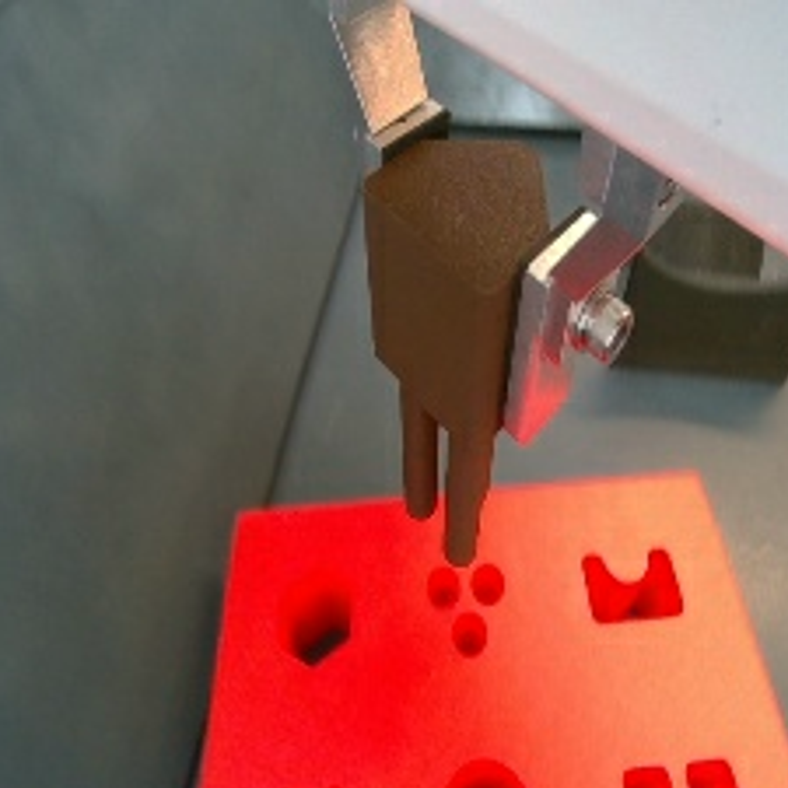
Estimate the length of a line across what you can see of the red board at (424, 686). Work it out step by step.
True size ≈ 22.9 cm
Opposite edges: (215, 686), (768, 686)
Size in pixels = 768 - 215 = 553 px
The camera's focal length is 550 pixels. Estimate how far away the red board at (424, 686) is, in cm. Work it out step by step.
Distance from the camera = focal length * true size / size in pixels = 550 * 22.9 / 553 = 22.8 cm
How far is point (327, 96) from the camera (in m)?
0.470
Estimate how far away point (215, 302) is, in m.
0.330
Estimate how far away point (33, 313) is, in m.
0.251
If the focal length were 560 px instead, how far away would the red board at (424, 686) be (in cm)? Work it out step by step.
Distance from the camera = focal length * true size / size in pixels = 560 * 22.9 / 553 = 23.2 cm
